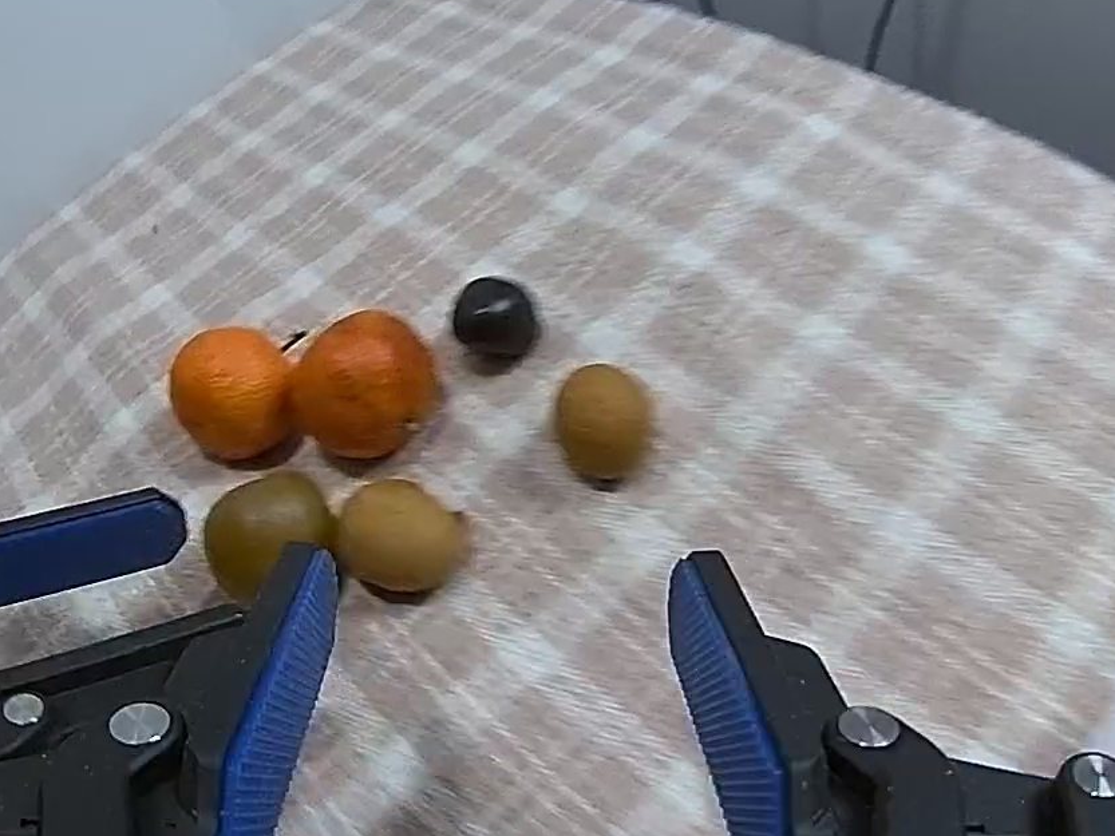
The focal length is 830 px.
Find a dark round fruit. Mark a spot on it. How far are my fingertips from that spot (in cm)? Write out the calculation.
Where the fingertips would meet: pixel (501, 585), depth ≈ 12.9 cm
Dark round fruit: pixel (491, 313), depth ≈ 22.1 cm
Forward = object depth - fingertip depth = 22.1 - 12.9 = 9.2 cm
Right of the fingertips ≈ -0.2 cm
Down from the fingertips ≈ -4.8 cm
Total distance = sqrt(forward^2 + right^2 + down^2) = sqrt(9.2^2 + (-0.2)^2 + (-4.8)^2) = 10.4 cm
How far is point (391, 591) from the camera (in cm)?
19.4
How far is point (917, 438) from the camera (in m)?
0.18
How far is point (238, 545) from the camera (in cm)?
18.1
